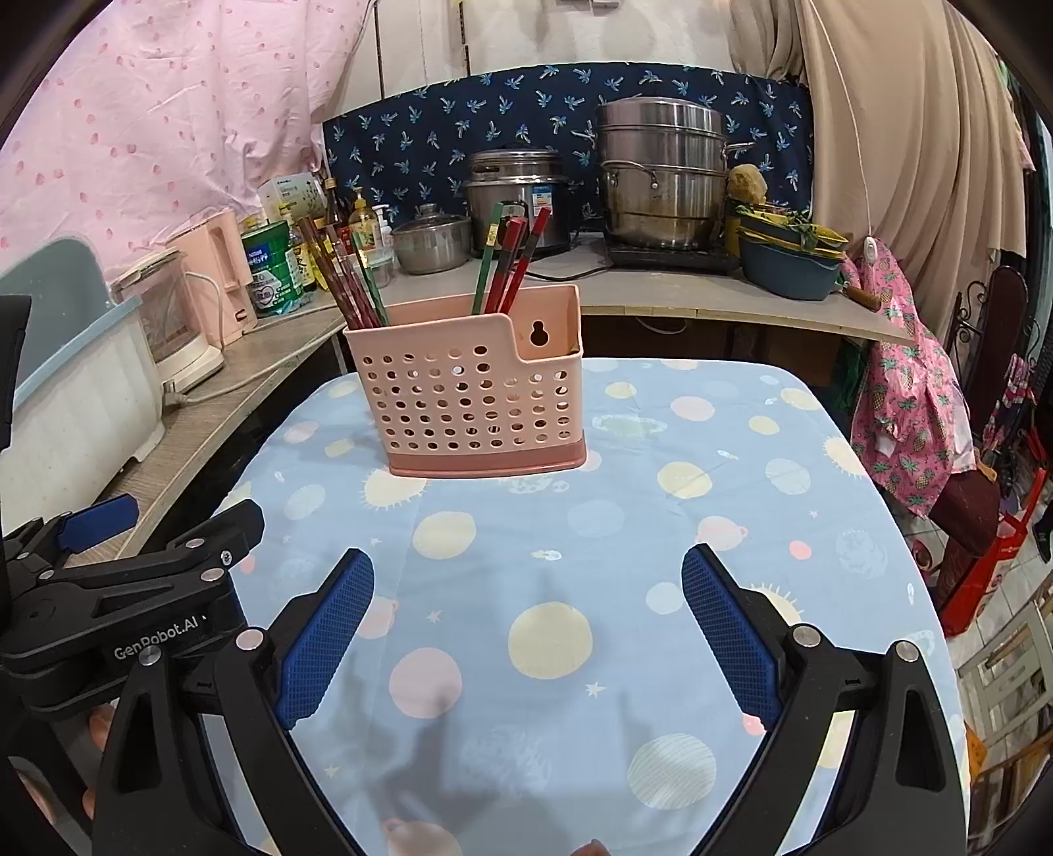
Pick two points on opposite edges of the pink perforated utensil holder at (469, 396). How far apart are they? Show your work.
Actual size ~ 15.9 cm
Edge pixels: (459, 295), (479, 477)
Size in pixels = sqrt((479 - 459)**2 + (477 - 295)**2) = 183 px
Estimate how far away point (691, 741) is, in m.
0.167
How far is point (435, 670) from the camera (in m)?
0.220
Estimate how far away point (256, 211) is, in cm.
77.0
